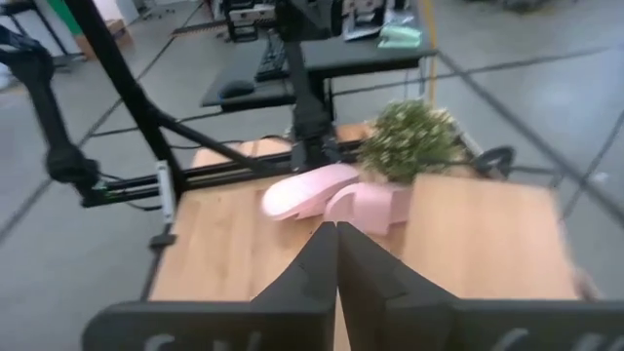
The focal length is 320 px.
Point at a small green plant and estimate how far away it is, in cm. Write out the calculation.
Location: (412, 137)
Endpoints: (393, 181), (430, 107)
Span in pixels = √((430 - 393)² + (181 - 107)²) = 83 px
Actual span ≈ 15.4 cm
Distance from the camera = focal length · actual span / span in pixels = 320 · 15.4 / 83 = 59.4 cm
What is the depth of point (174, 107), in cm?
320.7
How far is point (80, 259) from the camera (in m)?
1.905
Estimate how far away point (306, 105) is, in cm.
74.1
